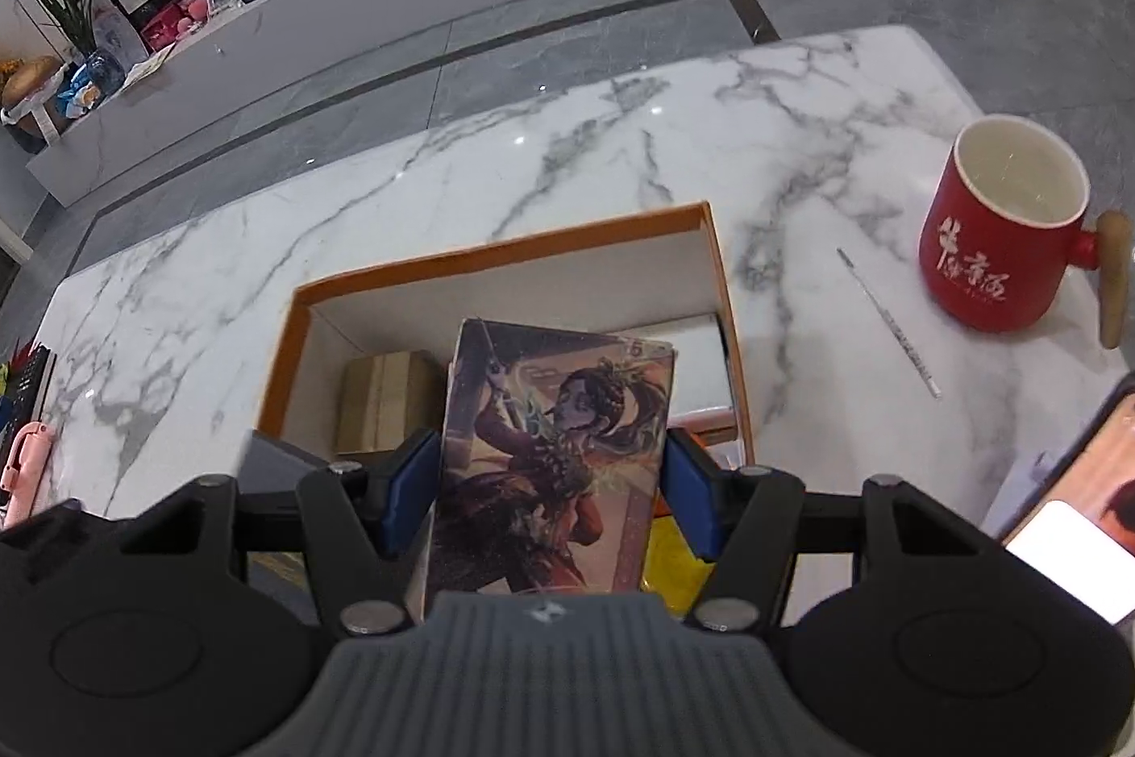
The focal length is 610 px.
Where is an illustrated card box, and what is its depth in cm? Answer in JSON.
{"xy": [555, 418], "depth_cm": 12.8}
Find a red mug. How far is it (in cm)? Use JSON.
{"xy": [1003, 233], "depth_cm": 22.5}
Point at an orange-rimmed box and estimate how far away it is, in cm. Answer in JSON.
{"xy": [644, 269], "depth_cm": 28.1}
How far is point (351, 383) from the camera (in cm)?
31.9
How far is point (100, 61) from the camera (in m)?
1.618
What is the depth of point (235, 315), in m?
0.491
